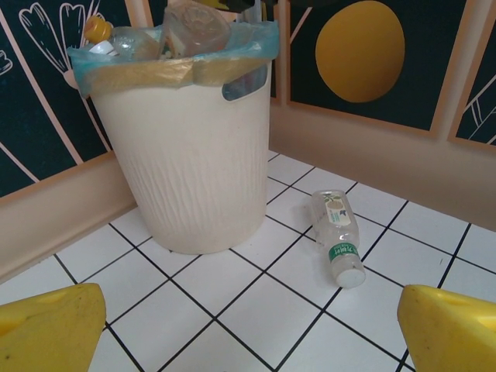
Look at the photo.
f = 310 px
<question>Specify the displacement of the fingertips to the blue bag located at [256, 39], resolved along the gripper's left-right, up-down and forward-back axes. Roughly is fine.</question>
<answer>Right 8 mm, then up 69 mm, then forward 317 mm.</answer>
